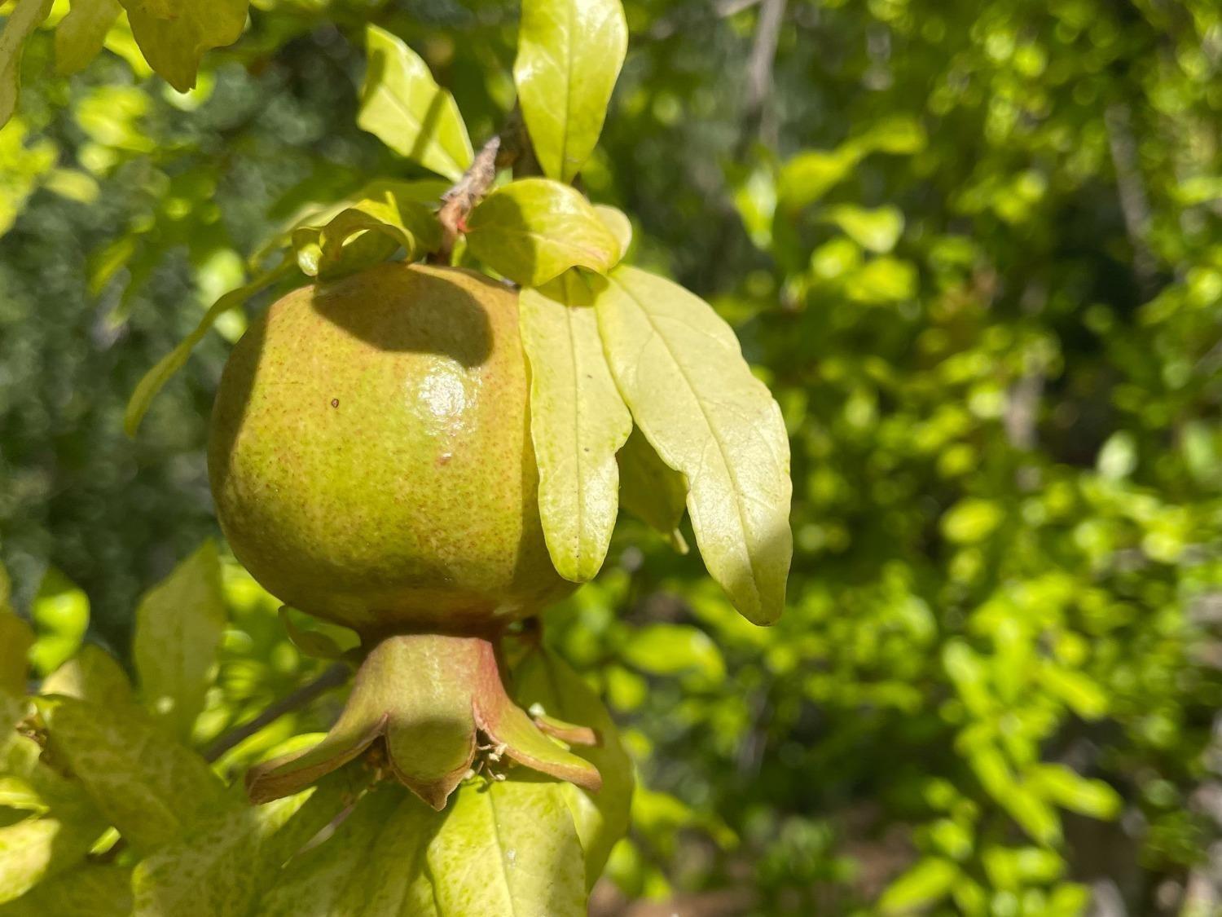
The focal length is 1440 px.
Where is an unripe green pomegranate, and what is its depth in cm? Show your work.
Pixel: (384, 455)
Edge pixels: (336, 283), (439, 631)
Span in the image = √((439 − 336)² + (631 − 283)²) = 363 px
True span ≈ 5.6 cm
Depth = focal length × true span / span in the image = 1440 × 5.6 / 363 = 22.2 cm
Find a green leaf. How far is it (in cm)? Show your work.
Pixel: (705, 430)
Edge pixels: (635, 269), (784, 604)
Span in the image = √((784 − 635)² + (604 − 269)²) = 367 px
True span ≈ 5.8 cm
Depth = focal length × true span / span in the image = 1440 × 5.8 / 367 = 22.8 cm
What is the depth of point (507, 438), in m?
0.226
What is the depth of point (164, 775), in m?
0.262
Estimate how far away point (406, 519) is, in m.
0.217
